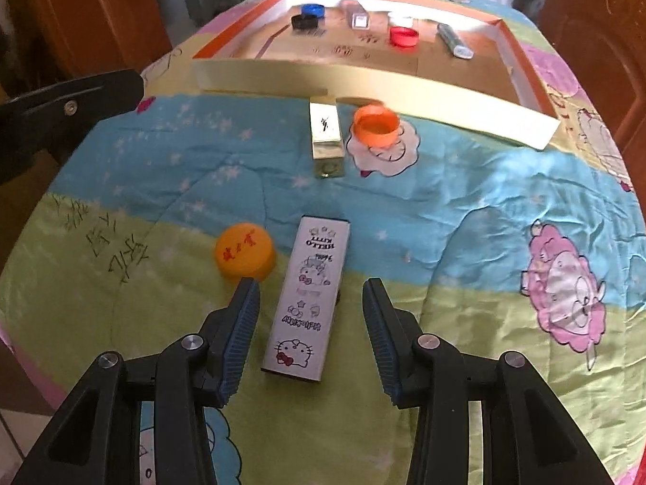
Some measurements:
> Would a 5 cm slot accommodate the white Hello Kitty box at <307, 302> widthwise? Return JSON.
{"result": true}
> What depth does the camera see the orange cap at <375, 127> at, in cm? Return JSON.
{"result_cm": 18.4}
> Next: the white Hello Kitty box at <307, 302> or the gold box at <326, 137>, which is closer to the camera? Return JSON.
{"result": "white Hello Kitty box"}
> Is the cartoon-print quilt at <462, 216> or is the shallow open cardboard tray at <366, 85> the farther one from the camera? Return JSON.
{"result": "shallow open cardboard tray"}
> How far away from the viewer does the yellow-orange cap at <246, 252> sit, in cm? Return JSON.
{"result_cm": 13.7}
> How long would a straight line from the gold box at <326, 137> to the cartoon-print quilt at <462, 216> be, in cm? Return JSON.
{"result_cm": 9.1}
